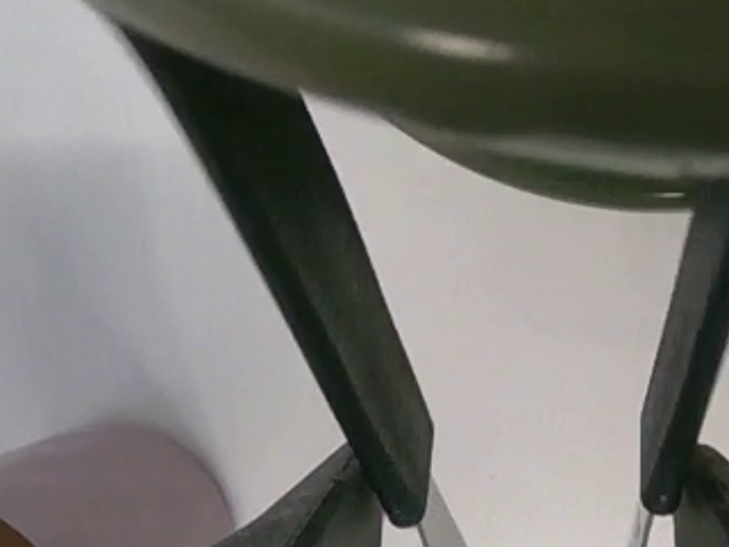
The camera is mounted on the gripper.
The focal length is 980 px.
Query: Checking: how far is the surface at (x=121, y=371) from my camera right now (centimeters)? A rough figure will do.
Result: 35cm
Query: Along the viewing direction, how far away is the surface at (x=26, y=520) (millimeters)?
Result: 279mm
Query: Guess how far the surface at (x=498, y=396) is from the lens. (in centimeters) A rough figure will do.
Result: 30cm
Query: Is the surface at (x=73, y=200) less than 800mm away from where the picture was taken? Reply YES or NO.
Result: YES
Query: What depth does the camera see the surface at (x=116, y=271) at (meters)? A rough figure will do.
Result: 0.35m
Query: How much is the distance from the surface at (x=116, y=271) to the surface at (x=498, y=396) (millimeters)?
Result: 136mm
